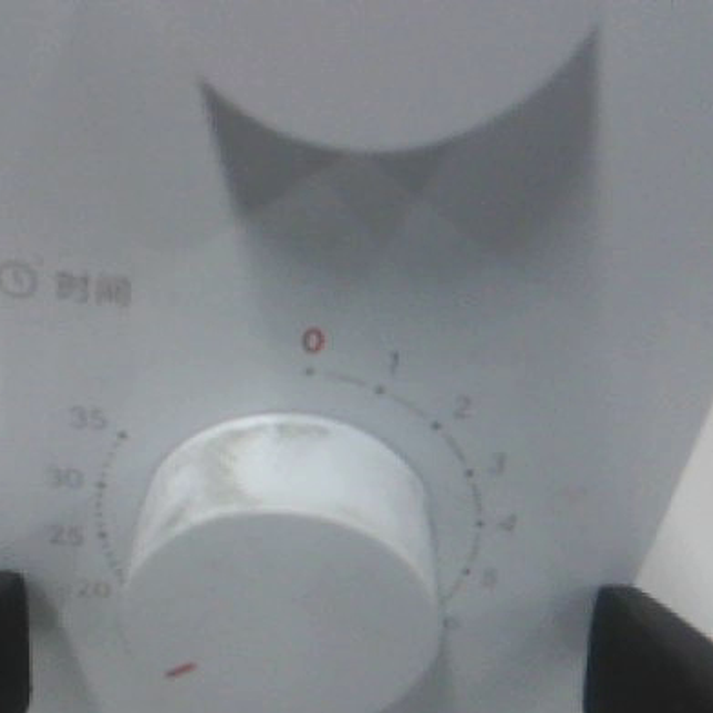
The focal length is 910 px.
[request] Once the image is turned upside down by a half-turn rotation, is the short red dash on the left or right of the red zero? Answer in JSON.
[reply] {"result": "right"}
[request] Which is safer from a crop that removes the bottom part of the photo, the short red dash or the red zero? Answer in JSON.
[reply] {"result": "the red zero"}
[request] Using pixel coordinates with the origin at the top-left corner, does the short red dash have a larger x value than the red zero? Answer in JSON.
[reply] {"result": "no"}
